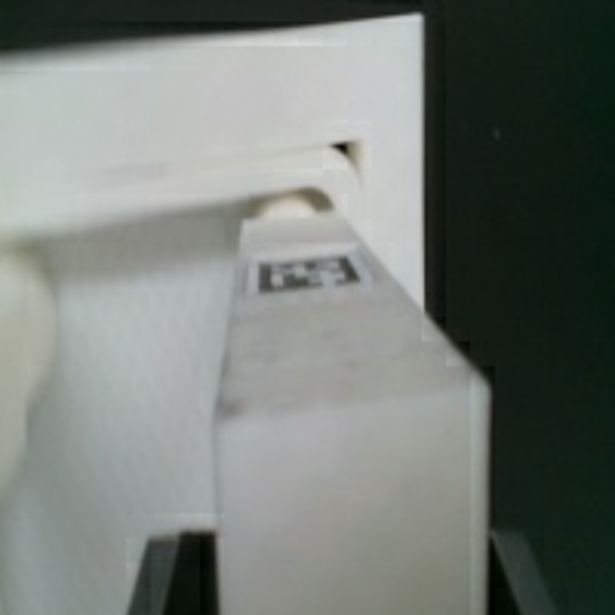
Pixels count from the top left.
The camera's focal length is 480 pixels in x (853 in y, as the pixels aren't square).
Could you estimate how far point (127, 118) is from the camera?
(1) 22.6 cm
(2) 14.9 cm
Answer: 2
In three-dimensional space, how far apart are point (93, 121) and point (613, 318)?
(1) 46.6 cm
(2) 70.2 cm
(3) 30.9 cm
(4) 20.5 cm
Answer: 4
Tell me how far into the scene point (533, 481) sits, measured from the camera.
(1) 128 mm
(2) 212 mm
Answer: 2
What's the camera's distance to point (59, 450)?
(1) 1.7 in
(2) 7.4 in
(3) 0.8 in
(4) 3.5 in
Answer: 2
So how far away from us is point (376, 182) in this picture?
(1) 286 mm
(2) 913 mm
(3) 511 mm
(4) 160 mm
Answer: 4
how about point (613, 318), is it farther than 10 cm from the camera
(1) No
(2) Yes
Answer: 2
